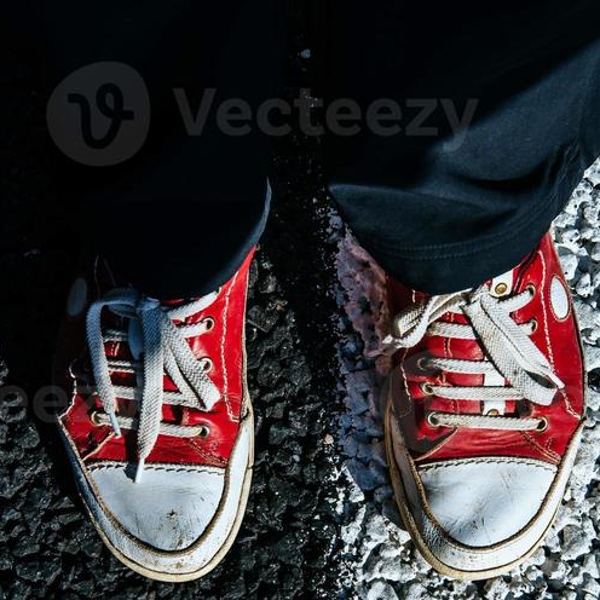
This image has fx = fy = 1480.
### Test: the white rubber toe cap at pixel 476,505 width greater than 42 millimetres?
Yes

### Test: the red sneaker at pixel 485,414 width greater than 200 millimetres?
No

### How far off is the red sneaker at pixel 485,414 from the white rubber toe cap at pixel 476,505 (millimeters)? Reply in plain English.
Approximately 49 millimetres.

